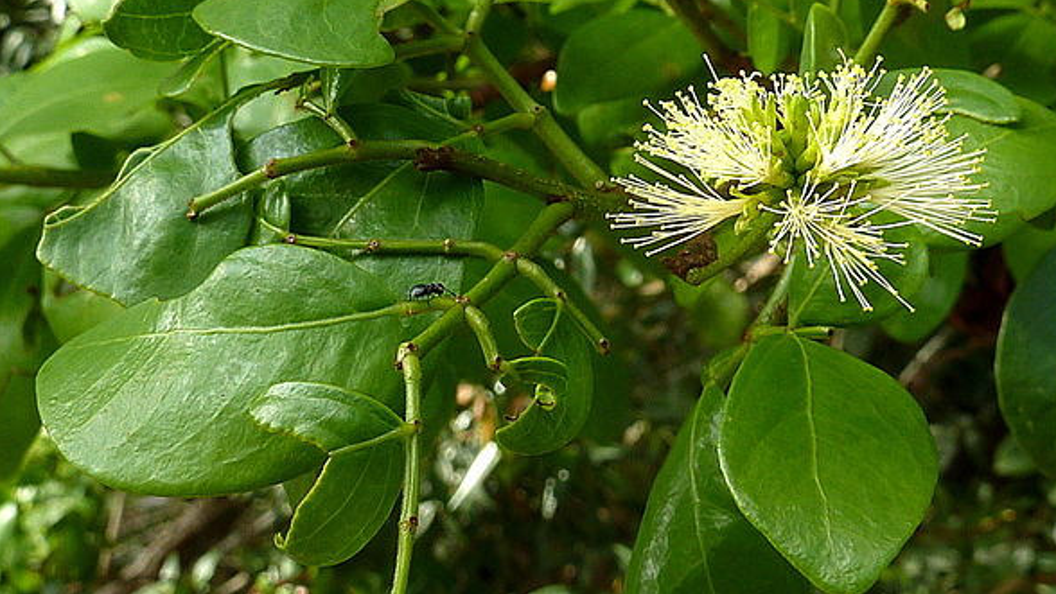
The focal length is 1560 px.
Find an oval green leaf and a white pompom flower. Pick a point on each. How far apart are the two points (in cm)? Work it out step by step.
Oval green leaf: at (827, 458), depth ≈ 20.1 cm
White pompom flower: at (809, 169), depth ≈ 23.4 cm
Offset in the image plane ≈ 3.8 cm
Depth offset = 23.4 - 20.1 = 3.3 cm
Distance = √(offset in the image plane² + depth offset²) = √(3.8² + 3.3²) = 5.0 cm
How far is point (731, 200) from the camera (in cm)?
23.6
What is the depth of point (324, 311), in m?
0.205
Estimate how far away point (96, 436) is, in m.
0.198
